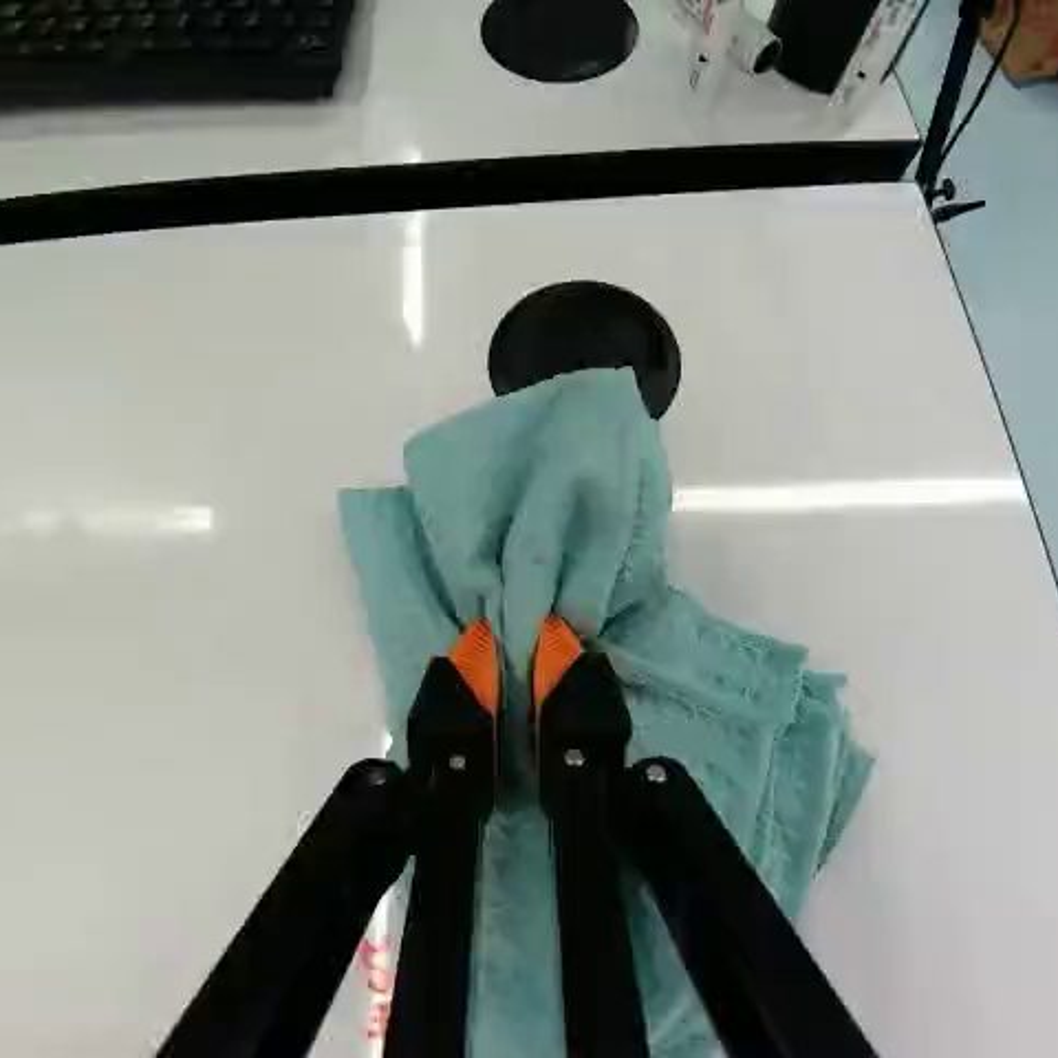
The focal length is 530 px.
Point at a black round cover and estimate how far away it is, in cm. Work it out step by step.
Pixel: (585, 344)
Opposite edges: (495, 331), (679, 357)
Span in pixels = sqrt((679 - 495)**2 + (357 - 331)**2) = 186 px
True span ~ 8.8 cm
Distance from the camera = focal length * true span / span in pixels = 530 * 8.8 / 186 = 25.1 cm
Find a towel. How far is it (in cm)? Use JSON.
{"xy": [567, 497], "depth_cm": 15.6}
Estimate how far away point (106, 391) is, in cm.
25.0
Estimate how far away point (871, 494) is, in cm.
23.0
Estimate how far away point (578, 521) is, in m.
0.158
